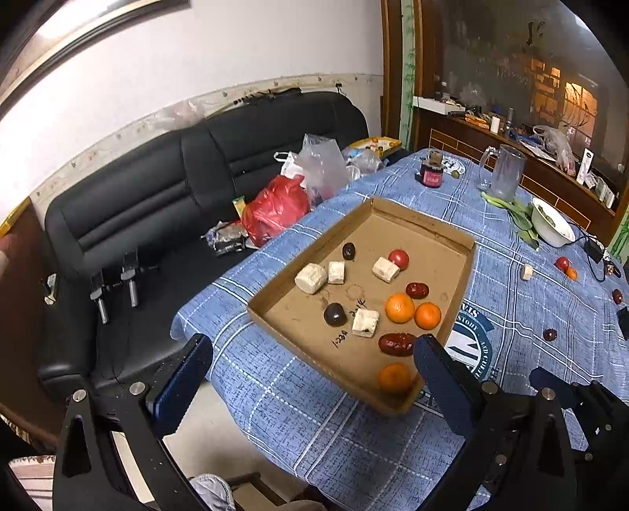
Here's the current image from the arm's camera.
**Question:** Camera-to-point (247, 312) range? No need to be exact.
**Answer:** 29 cm.

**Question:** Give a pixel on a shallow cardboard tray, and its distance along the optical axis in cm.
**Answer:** (425, 244), 38 cm

